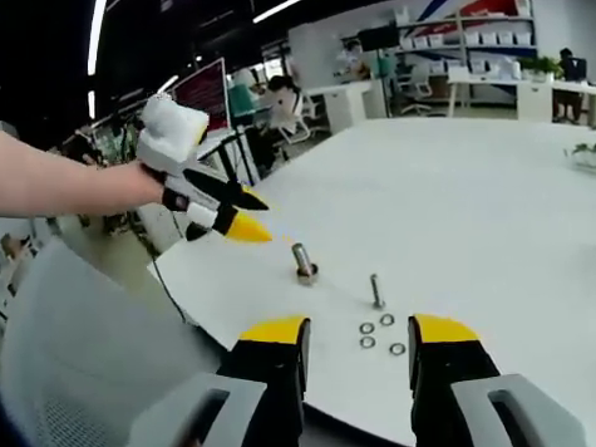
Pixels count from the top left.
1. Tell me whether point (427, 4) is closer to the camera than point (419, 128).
no
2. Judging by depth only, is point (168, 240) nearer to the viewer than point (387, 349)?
no
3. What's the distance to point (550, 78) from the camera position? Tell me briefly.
It's about 1.588 meters away.
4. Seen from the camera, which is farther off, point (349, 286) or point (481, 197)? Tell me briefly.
Point (481, 197) is the farther one.
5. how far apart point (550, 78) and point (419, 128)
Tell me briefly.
Looks like 2.654 meters.
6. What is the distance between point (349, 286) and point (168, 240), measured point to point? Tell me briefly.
It comes to 2.117 meters.
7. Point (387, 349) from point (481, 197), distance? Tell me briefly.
Roughly 0.376 meters.
